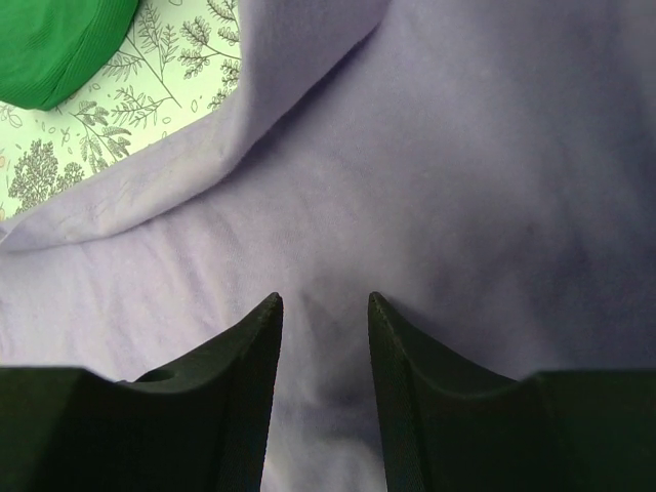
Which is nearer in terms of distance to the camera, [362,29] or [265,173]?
[362,29]

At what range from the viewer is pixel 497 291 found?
0.14 m

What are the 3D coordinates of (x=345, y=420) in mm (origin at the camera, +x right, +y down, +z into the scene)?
(7, 66, 155)

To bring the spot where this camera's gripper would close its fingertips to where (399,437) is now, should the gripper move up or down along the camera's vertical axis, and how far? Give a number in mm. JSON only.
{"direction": "down", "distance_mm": 19}

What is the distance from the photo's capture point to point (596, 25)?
0.13m

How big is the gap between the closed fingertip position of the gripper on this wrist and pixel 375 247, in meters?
0.03

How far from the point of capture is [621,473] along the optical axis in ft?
0.10

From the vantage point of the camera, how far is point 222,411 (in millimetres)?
67

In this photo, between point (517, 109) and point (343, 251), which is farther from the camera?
point (343, 251)

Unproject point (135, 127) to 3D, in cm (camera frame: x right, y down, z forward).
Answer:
(-11.0, -7.1, 22.9)

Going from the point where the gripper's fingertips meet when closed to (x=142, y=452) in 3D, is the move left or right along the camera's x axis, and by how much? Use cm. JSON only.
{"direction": "left", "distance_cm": 2.0}

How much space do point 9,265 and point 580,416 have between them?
0.35 m

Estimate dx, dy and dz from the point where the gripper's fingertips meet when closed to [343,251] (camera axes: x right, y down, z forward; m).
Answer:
(0.008, -0.019, 0.016)

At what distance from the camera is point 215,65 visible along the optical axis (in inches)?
8.07

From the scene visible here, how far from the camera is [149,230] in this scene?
0.710 feet

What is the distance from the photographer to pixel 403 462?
0.08 meters

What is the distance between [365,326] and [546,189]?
0.266 feet

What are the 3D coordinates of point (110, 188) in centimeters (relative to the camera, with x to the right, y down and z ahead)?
(-12.0, -3.4, 21.9)

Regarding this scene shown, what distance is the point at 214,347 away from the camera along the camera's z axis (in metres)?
0.09

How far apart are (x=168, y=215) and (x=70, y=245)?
0.281ft

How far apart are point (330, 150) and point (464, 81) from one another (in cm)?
5.9

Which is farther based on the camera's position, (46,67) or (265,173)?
(46,67)

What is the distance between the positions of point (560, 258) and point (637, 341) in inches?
1.27

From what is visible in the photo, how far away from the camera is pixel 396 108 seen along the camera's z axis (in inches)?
6.26

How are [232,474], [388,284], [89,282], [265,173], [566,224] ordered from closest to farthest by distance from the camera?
1. [232,474]
2. [566,224]
3. [388,284]
4. [265,173]
5. [89,282]

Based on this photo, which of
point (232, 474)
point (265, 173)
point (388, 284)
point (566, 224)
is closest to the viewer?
point (232, 474)

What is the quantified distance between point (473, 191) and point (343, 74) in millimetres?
73
